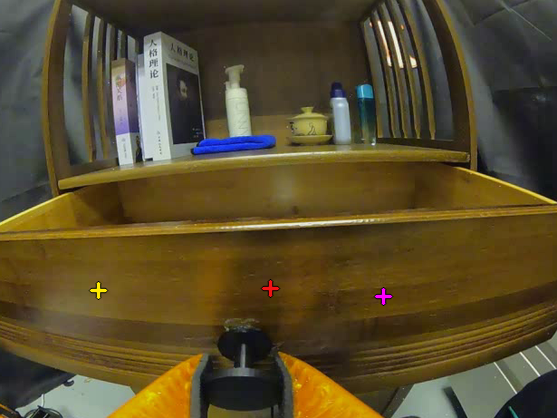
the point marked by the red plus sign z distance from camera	0.139 m.
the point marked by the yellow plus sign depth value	0.137 m.
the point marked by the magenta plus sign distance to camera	0.143 m.
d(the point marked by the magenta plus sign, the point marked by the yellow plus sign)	0.156 m.
